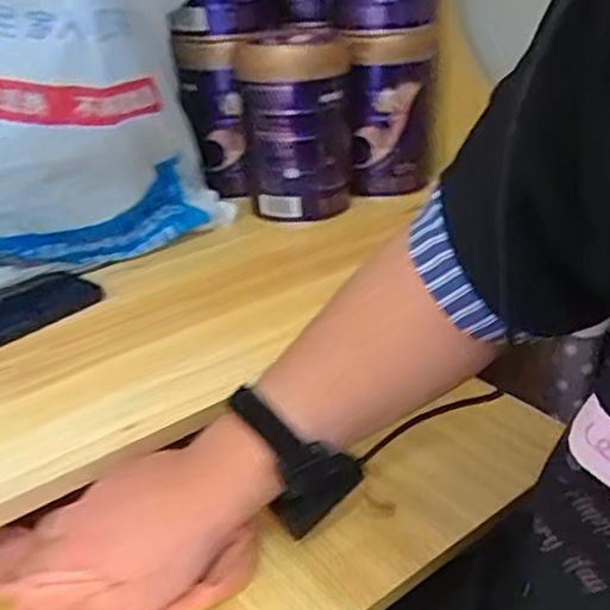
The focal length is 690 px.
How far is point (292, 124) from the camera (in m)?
0.792
